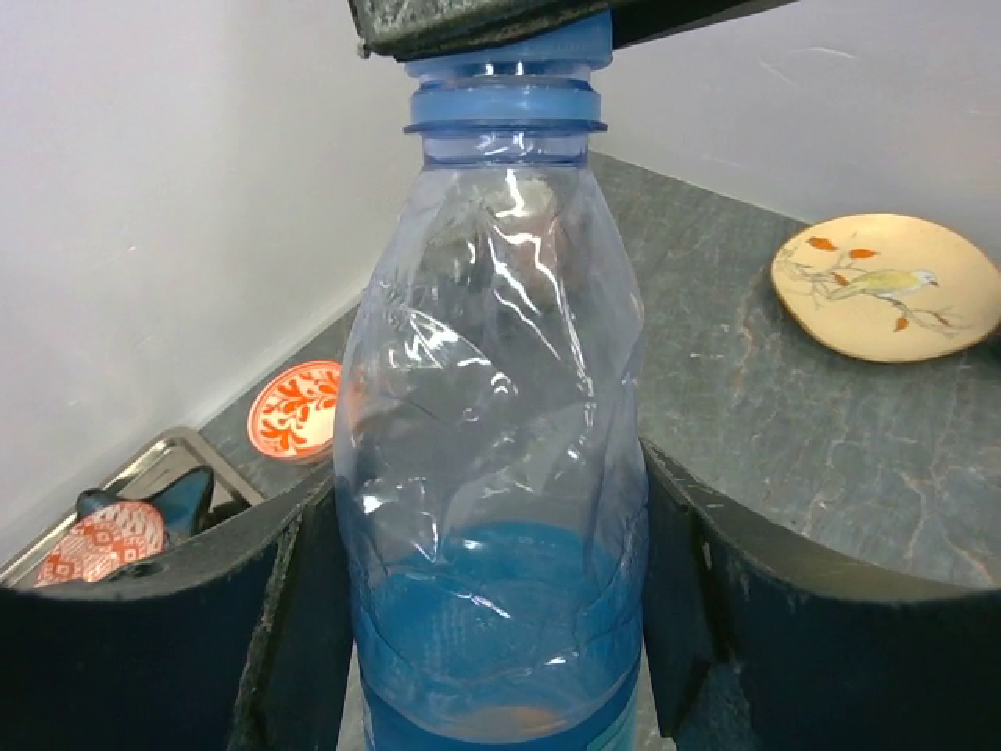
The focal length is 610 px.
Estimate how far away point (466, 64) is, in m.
0.091
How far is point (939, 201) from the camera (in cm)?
62.8
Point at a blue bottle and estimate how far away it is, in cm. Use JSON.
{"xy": [498, 423], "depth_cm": 9.5}
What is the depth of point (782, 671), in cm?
6.5
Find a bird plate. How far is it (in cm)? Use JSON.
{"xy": [884, 285], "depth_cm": 60.8}
